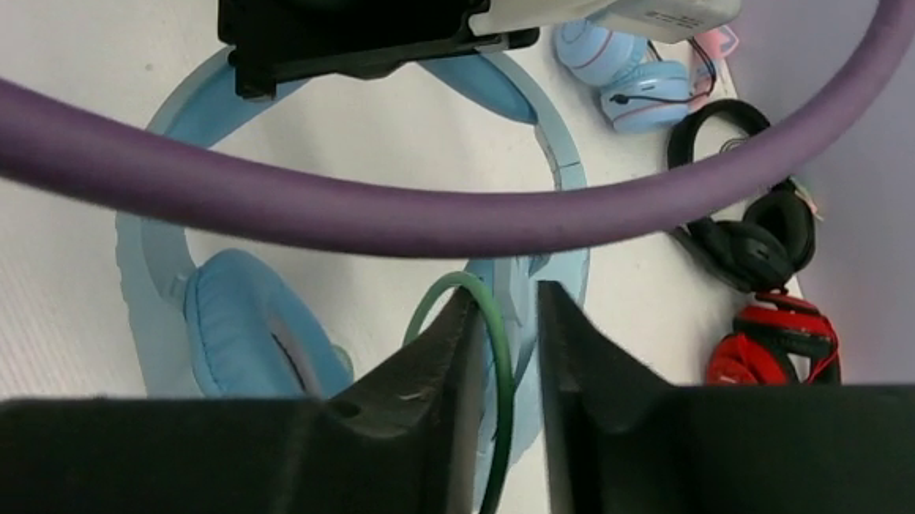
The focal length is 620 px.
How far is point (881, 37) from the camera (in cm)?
9.2
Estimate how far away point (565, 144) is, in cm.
24.0
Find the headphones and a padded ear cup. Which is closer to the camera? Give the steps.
Headphones: pixel (780, 327), depth ≈ 58.6 cm
Padded ear cup: pixel (647, 101), depth ≈ 53.0 cm
Depths: 53.0 < 58.6
Closer to the camera: padded ear cup
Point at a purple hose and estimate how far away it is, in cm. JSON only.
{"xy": [60, 148], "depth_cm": 4.7}
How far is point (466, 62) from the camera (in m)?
0.244
